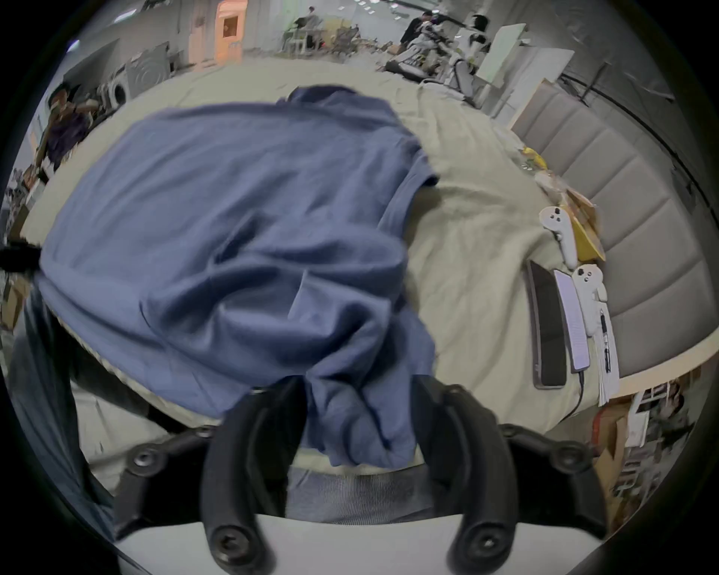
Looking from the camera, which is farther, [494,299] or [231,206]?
[494,299]

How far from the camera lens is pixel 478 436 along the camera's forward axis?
0.06m

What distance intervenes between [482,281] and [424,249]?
0.242 feet

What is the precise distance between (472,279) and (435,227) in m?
0.07

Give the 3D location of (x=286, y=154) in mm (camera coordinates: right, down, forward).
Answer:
(-88, -161, 214)

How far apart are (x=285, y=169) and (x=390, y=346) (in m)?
0.21

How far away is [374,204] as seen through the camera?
196mm

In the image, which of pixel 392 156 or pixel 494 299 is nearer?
pixel 494 299

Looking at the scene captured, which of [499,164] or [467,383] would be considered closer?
[467,383]

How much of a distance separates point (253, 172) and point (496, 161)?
496 mm

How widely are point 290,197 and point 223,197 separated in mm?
70

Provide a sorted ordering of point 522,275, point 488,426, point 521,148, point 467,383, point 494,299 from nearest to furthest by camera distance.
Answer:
point 488,426 < point 467,383 < point 494,299 < point 522,275 < point 521,148

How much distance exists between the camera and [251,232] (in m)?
0.16

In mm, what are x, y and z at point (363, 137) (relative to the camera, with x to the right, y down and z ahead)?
(5, -222, 263)

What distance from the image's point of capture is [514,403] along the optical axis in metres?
0.15

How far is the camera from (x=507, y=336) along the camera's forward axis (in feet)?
0.60

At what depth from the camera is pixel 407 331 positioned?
0.17m

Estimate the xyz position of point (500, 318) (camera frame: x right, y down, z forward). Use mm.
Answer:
(145, 32, 188)

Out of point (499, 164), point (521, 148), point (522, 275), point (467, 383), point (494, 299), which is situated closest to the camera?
point (467, 383)

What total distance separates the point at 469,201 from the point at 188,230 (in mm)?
338

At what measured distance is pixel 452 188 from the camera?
0.26 meters

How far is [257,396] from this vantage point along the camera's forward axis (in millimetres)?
92

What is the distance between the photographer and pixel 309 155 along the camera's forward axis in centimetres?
22.1
